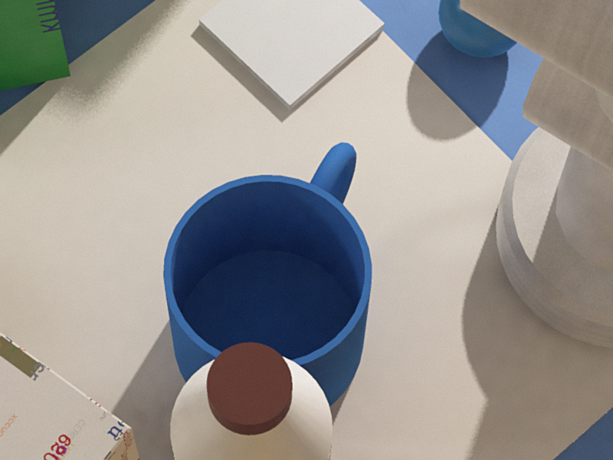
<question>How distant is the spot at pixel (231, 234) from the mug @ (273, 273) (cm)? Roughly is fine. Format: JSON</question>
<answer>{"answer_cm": 3}</answer>
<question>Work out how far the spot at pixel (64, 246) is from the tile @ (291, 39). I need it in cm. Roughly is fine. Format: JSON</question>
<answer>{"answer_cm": 15}</answer>
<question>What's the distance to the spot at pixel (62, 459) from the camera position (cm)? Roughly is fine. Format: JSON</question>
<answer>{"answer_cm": 64}</answer>
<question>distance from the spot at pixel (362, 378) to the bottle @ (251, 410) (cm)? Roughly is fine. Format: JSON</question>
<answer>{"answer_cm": 20}</answer>
